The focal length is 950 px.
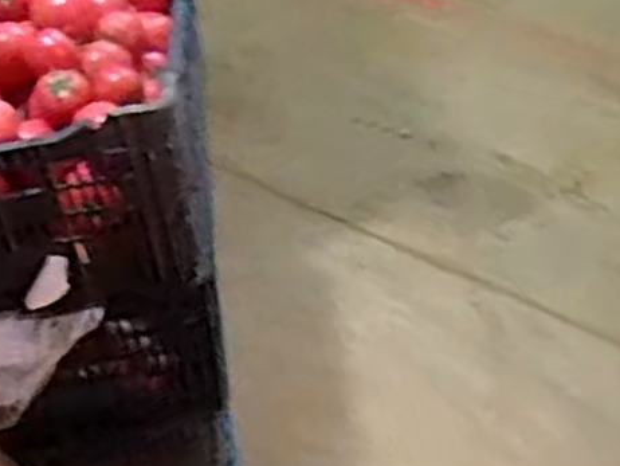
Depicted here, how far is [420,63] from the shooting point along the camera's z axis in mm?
2449

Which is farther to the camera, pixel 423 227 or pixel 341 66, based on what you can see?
pixel 341 66

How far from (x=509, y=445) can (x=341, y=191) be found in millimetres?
960

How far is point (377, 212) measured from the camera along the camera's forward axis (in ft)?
7.486

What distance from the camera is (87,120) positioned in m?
0.922

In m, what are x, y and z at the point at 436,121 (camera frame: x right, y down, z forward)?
(0.317, -0.279, 2.387)

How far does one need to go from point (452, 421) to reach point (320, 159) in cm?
104.8

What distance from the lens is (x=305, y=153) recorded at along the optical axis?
2.566 metres

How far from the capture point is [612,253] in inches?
75.67

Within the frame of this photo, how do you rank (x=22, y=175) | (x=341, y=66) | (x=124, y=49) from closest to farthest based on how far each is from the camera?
(x=22, y=175) < (x=124, y=49) < (x=341, y=66)

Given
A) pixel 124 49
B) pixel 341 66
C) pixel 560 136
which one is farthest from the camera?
pixel 341 66

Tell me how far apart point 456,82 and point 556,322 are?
31.48 inches

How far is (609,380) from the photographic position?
1.671 metres

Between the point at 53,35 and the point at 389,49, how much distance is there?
1599mm

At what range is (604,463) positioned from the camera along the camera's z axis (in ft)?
5.012

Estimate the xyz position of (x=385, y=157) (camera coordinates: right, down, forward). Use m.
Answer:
(0.188, -0.187, 2.370)

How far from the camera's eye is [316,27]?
2619mm

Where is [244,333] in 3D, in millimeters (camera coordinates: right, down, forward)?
(-120, 185, 1741)

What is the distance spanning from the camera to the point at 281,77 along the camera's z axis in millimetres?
2677

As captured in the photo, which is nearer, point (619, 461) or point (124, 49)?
point (124, 49)

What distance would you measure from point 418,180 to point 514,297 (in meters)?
0.492

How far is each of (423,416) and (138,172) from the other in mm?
884

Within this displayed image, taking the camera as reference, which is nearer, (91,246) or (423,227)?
(91,246)
